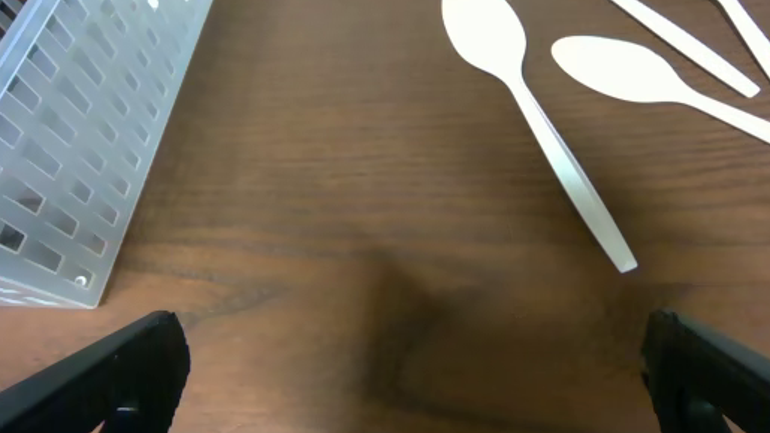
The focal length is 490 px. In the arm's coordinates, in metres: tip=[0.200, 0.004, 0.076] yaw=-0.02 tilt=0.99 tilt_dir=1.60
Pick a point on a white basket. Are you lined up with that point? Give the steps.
White basket: at (59, 67)
Spot straight below the gripper: (422, 405)
Error right in the image: about -0.126 m
Error up in the image: about 0.100 m
Image right, in the arm's axes = (cos(yaw), sin(yaw)) = (cos(-0.02), sin(-0.02)) = (1.000, -0.020)
Image up, in the arm's axes = (-sin(yaw), cos(yaw)) = (0.020, 1.000)
Move = error right * image right + error up * image up = -0.126 * (1.000, -0.020) + 0.100 * (0.020, 1.000) = (-0.124, 0.103) m
Goal = tip + move = (0.200, 0.004) + (-0.124, 0.103) = (0.076, 0.107) m
Length of the move = sqrt((-0.124)^2 + 0.103^2) = 0.161 m
Lined up (within 0.02 m)? 0.161 >= 0.02, so no
